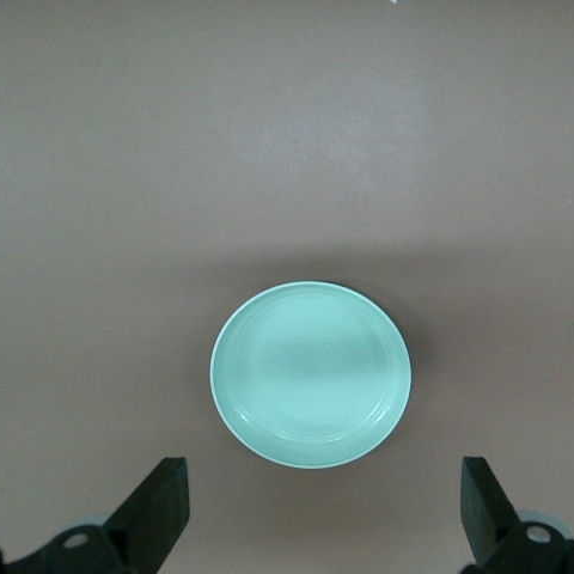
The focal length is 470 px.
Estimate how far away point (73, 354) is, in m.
0.472
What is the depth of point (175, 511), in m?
0.140
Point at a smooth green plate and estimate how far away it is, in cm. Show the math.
Position in the image: (310, 361)
Edge pixels: (211, 374), (410, 374)
Apparent span = 410 - 211 = 199 px
Physical span ~ 19.6 cm
Depth = focal length * physical span / apparent span = 470 * 19.6 / 199 = 46.3 cm
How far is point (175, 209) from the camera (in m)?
0.444
